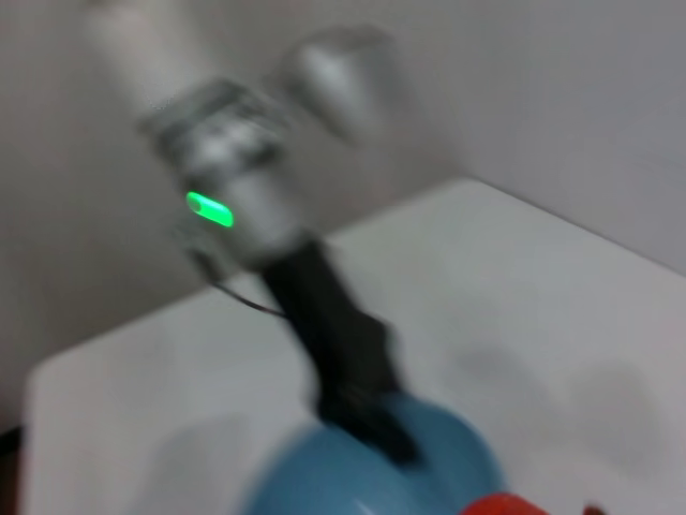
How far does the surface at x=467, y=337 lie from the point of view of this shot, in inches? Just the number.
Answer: 23.1
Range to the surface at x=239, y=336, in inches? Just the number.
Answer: 27.3
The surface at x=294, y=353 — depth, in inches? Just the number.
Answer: 25.1
